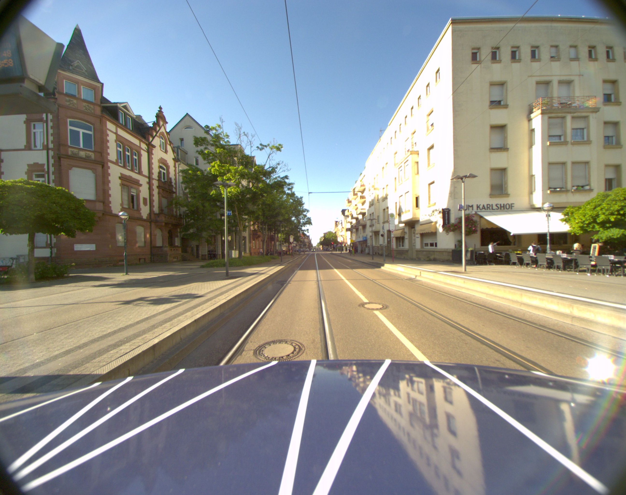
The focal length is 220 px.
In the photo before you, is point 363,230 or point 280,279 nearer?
point 280,279

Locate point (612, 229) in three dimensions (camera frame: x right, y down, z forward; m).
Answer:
(14.94, -1.03, 11.01)

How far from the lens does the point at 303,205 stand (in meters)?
54.3

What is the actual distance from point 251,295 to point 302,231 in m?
51.1

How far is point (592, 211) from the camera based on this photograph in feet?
36.2

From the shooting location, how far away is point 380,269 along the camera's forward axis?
51.6 feet

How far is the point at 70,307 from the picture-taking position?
625 cm

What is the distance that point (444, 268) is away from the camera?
13.1 metres

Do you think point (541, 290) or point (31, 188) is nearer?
point (541, 290)

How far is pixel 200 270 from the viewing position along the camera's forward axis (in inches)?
645

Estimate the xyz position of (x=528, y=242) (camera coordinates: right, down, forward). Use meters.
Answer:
(16.39, -0.58, 16.80)

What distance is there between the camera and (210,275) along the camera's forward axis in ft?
41.8

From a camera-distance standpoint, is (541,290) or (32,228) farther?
(32,228)

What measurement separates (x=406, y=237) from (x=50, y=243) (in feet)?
108

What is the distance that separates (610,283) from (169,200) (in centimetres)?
3582

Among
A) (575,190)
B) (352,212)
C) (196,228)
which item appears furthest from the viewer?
(352,212)

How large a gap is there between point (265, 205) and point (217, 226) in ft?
21.6

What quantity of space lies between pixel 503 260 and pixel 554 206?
19.9ft

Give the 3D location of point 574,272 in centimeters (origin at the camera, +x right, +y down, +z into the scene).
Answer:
(1375, 120, 1161)

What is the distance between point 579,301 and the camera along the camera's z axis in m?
5.12

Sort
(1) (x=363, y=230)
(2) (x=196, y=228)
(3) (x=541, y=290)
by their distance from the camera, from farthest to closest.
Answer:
1. (1) (x=363, y=230)
2. (2) (x=196, y=228)
3. (3) (x=541, y=290)

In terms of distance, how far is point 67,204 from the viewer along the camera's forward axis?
1131 cm

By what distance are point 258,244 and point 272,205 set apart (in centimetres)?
2044
